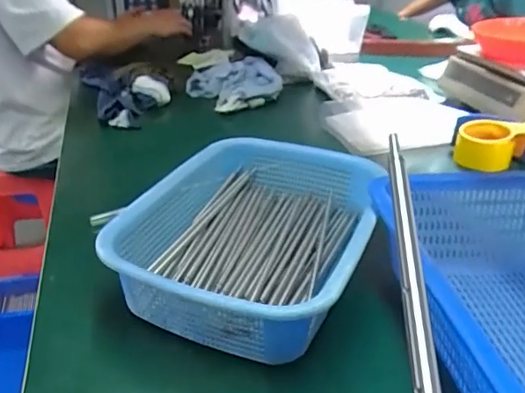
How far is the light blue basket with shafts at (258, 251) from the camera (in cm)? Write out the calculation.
Edge pixels: (95, 236), (371, 236)
True span ≈ 31.8 cm
Apparent span = 371 - 95 = 276 px
Focal length ≈ 510 px
Depth = focal length × true span / apparent span = 510 × 31.8 / 276 = 58.8 cm
